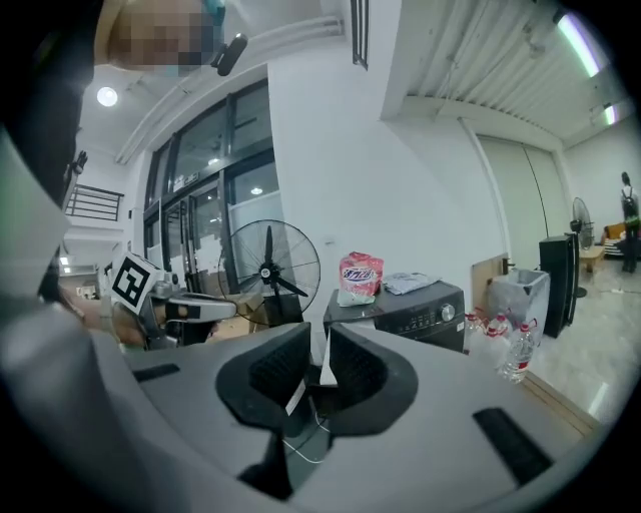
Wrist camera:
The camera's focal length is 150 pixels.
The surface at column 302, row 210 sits 4.5 ft from the camera.
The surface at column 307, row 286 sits 3.7 ft from the camera.
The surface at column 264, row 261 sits 3.6 ft from the camera.
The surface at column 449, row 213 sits 3.9 ft from the camera.
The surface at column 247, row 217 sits 6.1 ft from the camera.
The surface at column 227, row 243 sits 5.9 ft from the camera.
